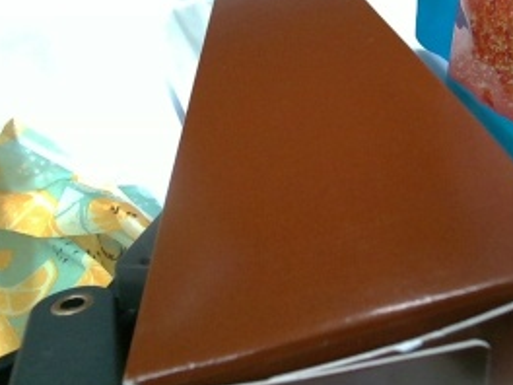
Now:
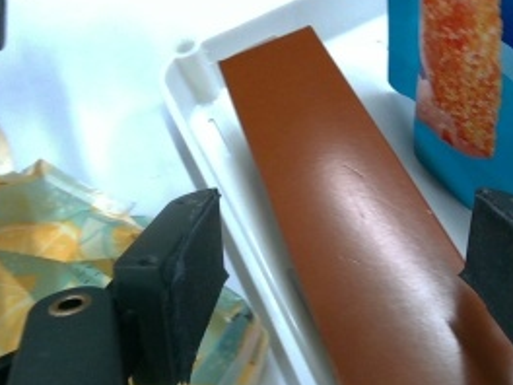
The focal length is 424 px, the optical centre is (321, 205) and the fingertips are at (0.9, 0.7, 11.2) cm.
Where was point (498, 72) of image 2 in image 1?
out of view
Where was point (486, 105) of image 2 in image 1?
out of view
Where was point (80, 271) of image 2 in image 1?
[58, 248]
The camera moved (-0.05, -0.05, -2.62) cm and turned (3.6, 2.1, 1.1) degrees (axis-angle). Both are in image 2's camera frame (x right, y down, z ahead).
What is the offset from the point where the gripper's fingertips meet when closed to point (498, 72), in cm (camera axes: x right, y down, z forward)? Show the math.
Same point in image 1: out of view, so can't triangulate
Depth by eye ≈ 13.8 cm
Right of the camera = (x - centre x) · depth / focal length = (498 - 321) · 13.8 / 424 = 5.8 cm
Down from the camera = (y - centre y) · depth / focal length = (72 - 205) · 13.8 / 424 = -4.3 cm
Offset = (right, down, depth) - fingertips = (5.8, -4.3, 13.8) - (0.9, 0.7, 11.2) = (4.9, -5.0, 2.6) cm
Between the fingers? no
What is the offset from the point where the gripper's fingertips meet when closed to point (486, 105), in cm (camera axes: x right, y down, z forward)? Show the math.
Same point in image 1: out of view, so can't triangulate
Depth by eye ≈ 15.0 cm
Right of the camera = (x - centre x) · depth / focal length = (486 - 321) · 15.0 / 424 = 5.8 cm
Down from the camera = (y - centre y) · depth / focal length = (105 - 205) · 15.0 / 424 = -3.5 cm
Offset = (right, down, depth) - fingertips = (5.8, -3.5, 15.0) - (0.9, 0.7, 11.2) = (4.9, -4.2, 3.8) cm
Between the fingers? no
